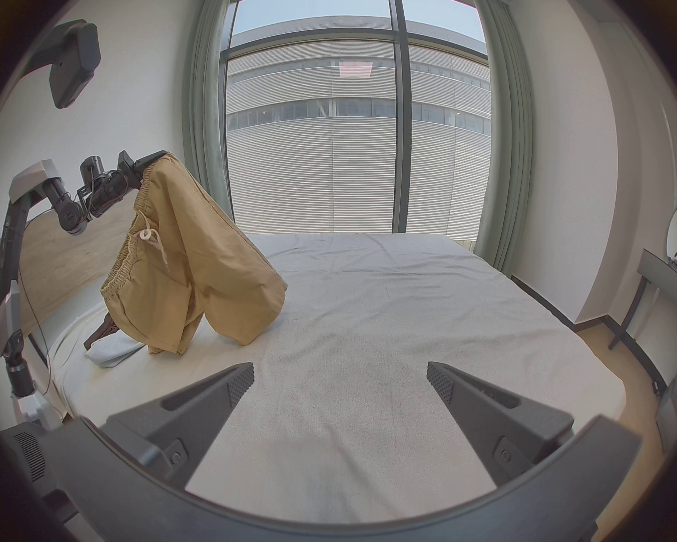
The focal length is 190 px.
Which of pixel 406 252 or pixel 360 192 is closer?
pixel 406 252

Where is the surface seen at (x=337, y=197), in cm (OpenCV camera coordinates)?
(-0.9, -58.1, 142.6)

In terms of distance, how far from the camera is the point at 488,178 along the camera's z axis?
44.52 inches

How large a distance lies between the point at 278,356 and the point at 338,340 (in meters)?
0.14

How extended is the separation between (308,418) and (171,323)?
0.41 meters

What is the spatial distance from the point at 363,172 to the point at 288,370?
1414 millimetres

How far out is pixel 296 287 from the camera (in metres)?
0.66

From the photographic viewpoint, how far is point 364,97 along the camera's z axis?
3.616 ft

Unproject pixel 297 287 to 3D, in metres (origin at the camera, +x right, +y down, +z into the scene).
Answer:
(-0.145, 0.060, 0.664)

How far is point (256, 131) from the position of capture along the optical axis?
48.18 inches

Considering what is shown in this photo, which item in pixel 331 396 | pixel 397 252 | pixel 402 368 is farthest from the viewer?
pixel 397 252

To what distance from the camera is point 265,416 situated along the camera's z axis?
10.44 inches

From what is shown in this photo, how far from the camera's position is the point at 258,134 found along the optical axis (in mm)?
1236

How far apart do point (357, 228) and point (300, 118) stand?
3.242 feet

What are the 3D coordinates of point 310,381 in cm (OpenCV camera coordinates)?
(-5.5, 21.6, 33.3)

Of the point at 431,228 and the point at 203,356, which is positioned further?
the point at 431,228

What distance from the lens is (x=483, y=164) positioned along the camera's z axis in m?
1.14

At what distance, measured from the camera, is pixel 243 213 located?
148.0 centimetres

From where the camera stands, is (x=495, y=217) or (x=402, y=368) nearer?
(x=402, y=368)

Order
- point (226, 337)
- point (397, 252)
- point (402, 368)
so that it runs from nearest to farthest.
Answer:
point (402, 368) < point (226, 337) < point (397, 252)

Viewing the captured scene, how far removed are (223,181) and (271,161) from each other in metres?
0.42

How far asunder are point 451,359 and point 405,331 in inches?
5.16

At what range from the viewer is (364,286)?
66.1 cm
